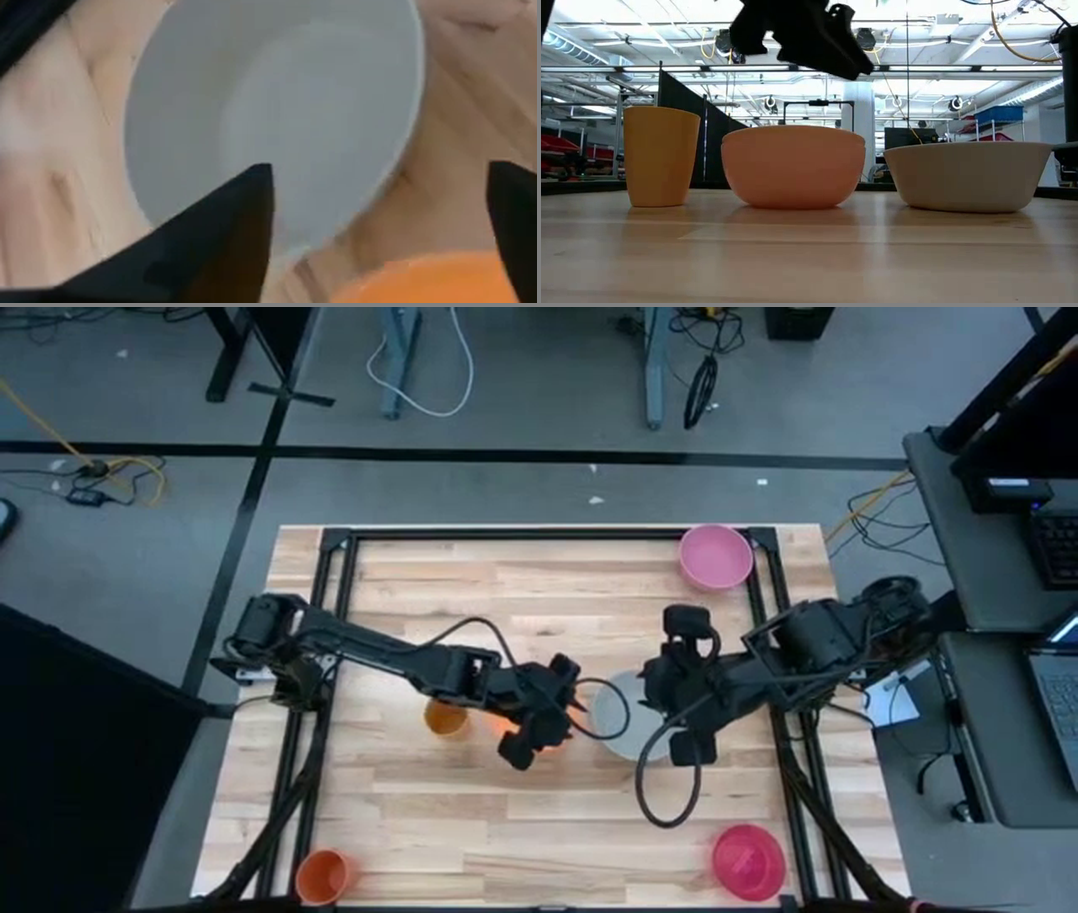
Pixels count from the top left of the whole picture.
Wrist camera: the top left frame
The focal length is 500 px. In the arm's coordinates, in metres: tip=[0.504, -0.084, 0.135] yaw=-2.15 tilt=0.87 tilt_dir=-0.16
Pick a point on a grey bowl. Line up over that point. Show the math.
Grey bowl: pixel (275, 94)
Where the gripper would land: (501, 256)
Error right in the image ≈ -0.121 m
Error up in the image ≈ 0.103 m
Image right, in the arm's axes = (cos(yaw), sin(yaw)) = (cos(-2.15), sin(-2.15)) = (-0.547, -0.837)
Image up, in the arm's axes = (-sin(yaw), cos(yaw)) = (0.837, -0.547)
Move = error right × image right + error up × image up = -0.121 × (-0.547, -0.837) + 0.103 × (0.837, -0.547) = (0.152, 0.045) m
New position = tip + move = (0.504, -0.084) + (0.152, 0.045) = (0.656, -0.039) m
Distance to move = √(0.152² + 0.045²) = 0.159 m
Lined up before the move (within 0.02 m)? 0.159 ≥ 0.02, so no
